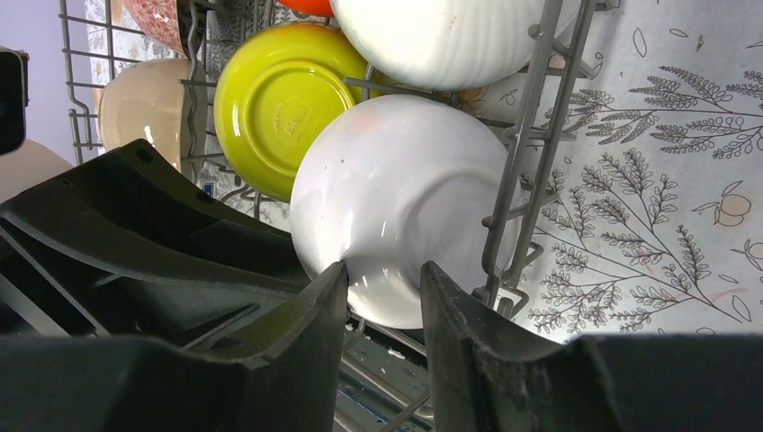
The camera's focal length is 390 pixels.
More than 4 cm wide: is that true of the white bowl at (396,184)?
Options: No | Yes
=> Yes
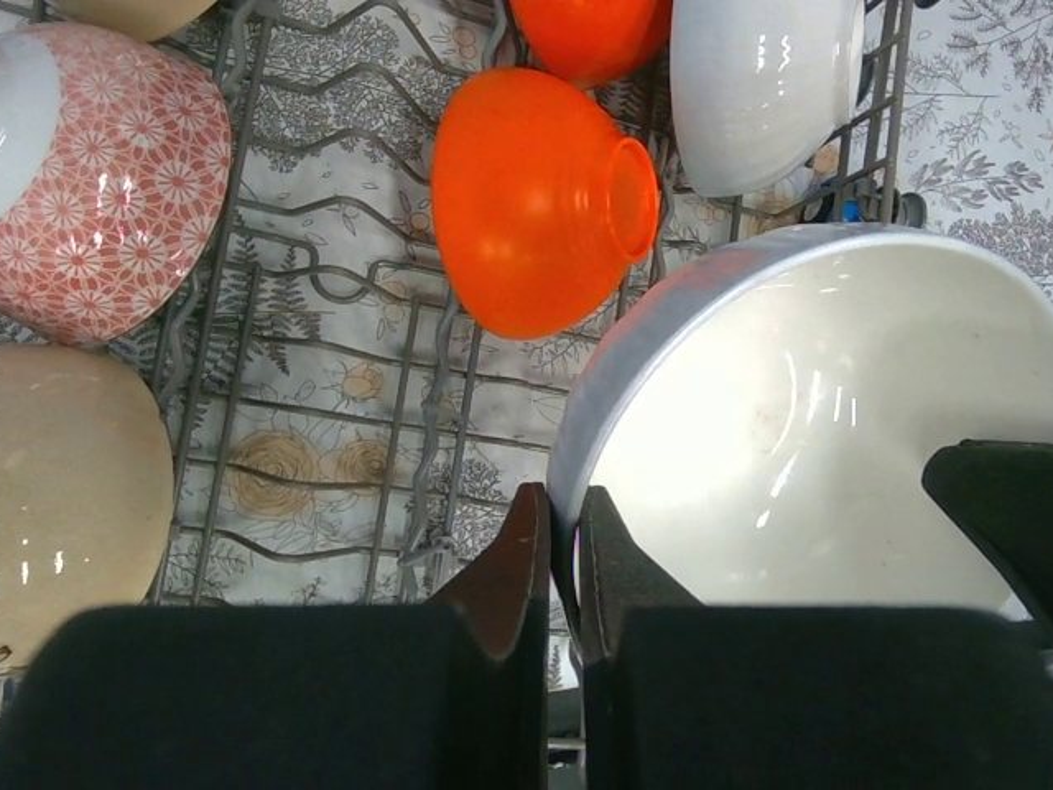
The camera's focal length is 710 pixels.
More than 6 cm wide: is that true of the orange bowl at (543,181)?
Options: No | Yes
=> Yes
